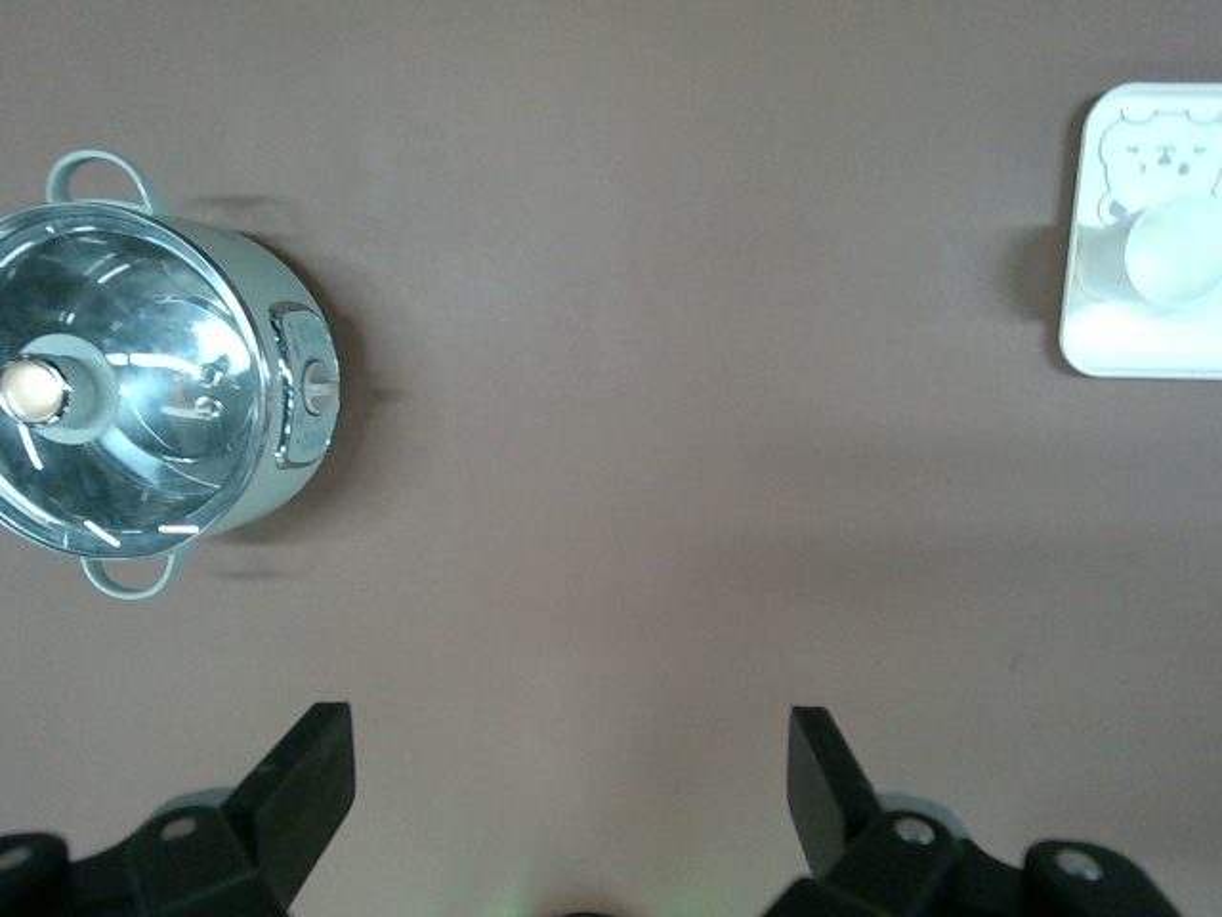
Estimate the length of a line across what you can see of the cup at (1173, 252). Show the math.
Actual size: about 7.2 cm
Opposite edges: (1173, 201), (1173, 306)
Apparent size = 306 - 201 = 105 px
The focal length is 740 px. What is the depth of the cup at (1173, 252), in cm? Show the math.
Depth = focal length * actual size / apparent size = 740 * 7.2 / 105 = 50.7 cm
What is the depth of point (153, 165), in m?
0.606
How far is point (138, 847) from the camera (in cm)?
10.4
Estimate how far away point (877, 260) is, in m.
0.597
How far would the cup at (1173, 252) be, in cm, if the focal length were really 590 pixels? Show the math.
Depth = focal length * actual size / apparent size = 590 * 7.2 / 105 = 40.5 cm
